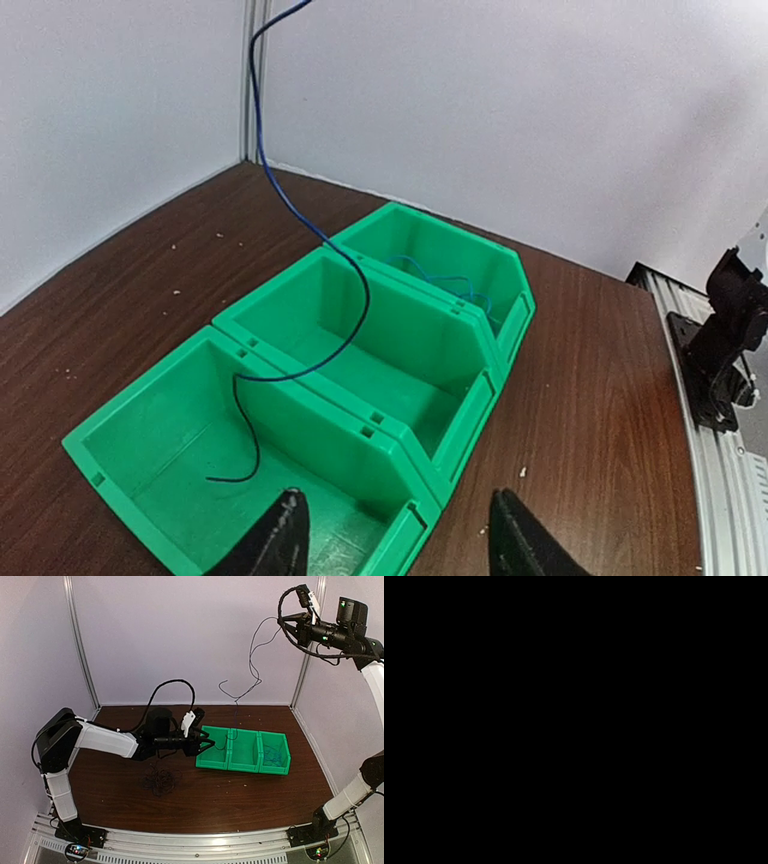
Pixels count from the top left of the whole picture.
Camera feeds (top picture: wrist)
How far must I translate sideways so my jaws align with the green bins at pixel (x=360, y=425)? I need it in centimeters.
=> Roughly 2.0 cm left.
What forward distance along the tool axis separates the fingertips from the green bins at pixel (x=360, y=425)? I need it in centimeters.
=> 9.5 cm.
